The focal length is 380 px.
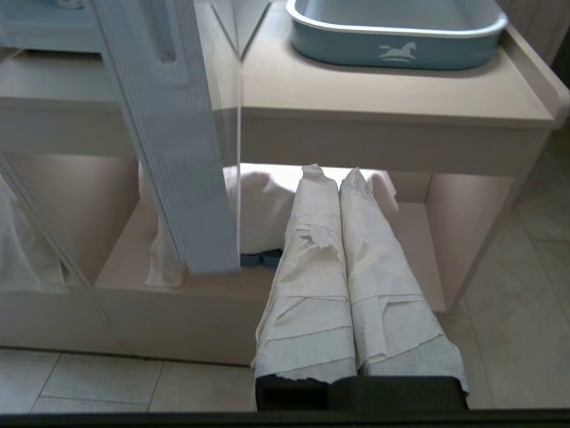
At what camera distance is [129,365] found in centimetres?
119.9

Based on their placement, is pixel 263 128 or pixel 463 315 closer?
pixel 263 128

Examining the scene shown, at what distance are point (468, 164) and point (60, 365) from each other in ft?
4.178

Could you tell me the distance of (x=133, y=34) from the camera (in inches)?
7.02

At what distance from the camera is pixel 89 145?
23.88 inches

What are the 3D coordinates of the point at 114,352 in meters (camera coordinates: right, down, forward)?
(-0.511, 0.418, 1.183)

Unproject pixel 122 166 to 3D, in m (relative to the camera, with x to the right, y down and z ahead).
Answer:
(-0.416, -0.121, 1.012)

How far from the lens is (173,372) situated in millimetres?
1177

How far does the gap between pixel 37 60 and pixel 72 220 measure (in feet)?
1.120

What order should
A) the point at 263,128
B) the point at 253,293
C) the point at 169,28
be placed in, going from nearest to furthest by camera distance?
the point at 169,28, the point at 263,128, the point at 253,293

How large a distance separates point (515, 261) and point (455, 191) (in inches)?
30.62

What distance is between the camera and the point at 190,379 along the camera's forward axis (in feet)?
3.804

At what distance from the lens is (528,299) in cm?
130.9

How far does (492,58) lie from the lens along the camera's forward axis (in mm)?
614

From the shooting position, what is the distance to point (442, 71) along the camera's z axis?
0.589m

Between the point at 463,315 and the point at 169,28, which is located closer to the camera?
the point at 169,28

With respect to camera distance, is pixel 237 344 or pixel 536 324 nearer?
pixel 237 344

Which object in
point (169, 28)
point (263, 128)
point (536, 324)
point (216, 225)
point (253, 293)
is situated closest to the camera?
point (169, 28)

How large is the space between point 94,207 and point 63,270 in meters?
0.177

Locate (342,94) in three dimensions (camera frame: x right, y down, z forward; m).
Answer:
(0.081, -0.168, 0.541)

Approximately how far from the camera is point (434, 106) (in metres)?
0.516

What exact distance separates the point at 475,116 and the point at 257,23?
0.434 meters

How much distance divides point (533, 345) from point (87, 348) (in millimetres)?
1391
